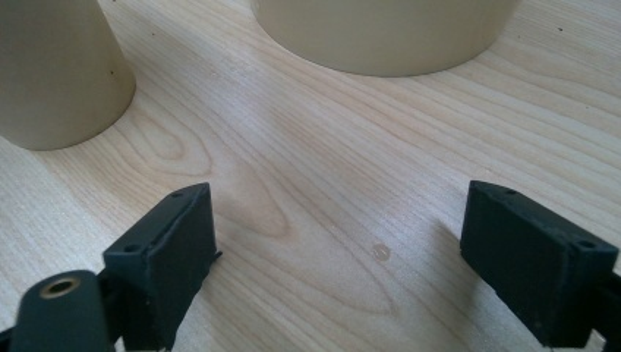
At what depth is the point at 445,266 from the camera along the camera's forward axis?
99 mm

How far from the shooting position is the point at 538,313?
0.064 m

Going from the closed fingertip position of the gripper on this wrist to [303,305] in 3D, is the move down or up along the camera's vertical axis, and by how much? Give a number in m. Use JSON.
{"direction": "down", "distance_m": 0.030}

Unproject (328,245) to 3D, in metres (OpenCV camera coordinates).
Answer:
(0.006, 0.022, 0.102)

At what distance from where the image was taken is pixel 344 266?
99mm

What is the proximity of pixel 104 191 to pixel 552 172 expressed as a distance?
161 mm

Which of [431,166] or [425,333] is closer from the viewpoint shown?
[425,333]

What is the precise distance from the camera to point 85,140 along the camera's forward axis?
0.400 ft

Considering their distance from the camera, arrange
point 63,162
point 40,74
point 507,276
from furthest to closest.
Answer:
point 63,162, point 40,74, point 507,276

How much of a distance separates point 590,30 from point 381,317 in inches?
6.74

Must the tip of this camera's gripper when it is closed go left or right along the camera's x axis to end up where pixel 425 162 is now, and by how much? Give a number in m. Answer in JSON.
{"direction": "right", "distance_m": 0.034}

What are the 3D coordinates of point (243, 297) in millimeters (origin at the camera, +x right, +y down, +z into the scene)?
(-19, 36, 94)

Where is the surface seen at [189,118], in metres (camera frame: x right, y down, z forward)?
(-0.048, -0.024, 0.127)

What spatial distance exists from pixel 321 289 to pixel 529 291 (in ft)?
0.173

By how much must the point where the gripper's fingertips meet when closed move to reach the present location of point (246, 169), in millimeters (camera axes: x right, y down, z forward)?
(-32, -11, 3)

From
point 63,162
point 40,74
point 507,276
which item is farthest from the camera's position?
point 63,162

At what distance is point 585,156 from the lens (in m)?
0.118

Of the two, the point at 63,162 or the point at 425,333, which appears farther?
the point at 63,162

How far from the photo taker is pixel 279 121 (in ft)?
0.415

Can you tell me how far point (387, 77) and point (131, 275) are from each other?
0.120 m

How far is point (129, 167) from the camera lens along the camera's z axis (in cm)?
11.6

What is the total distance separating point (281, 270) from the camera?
98 mm

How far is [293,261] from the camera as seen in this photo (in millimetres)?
100

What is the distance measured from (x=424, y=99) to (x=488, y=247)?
7.3 centimetres

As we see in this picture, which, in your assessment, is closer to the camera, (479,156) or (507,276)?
(507,276)

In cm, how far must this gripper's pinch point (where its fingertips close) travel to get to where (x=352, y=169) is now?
1.3

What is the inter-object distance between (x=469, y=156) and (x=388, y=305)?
2.50 inches
